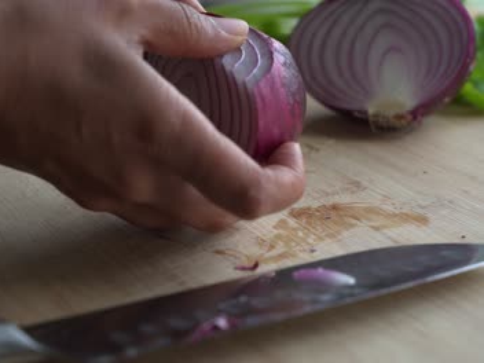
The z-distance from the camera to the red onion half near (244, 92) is 47.6 centimetres.
